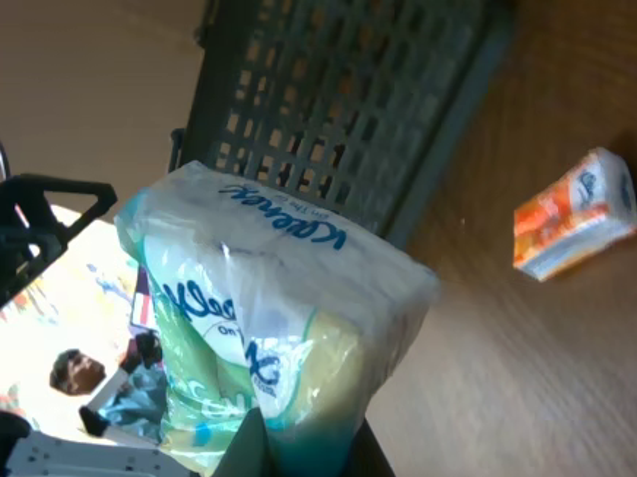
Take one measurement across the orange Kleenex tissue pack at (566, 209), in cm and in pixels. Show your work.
Physical size ≈ 5.1 cm
Edge pixels: (553, 183), (590, 255)
Size in the image = √((590 − 553)² + (255 − 183)²) = 81 px
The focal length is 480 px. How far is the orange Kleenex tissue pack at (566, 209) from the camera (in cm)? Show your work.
Depth = focal length × physical size ÷ size in the image = 480 × 5.1 ÷ 81 = 30.2 cm
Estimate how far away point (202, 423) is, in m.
0.110
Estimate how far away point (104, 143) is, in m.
0.983
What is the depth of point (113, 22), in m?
0.890
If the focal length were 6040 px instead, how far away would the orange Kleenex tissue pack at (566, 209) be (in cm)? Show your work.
Depth = focal length × physical size ÷ size in the image = 6040 × 5.1 ÷ 81 = 380.3 cm
